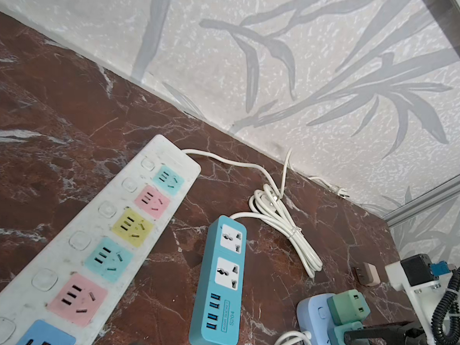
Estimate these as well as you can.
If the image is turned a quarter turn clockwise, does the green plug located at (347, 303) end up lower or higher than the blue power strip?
Lower.
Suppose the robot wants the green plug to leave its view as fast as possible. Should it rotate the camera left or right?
Left.
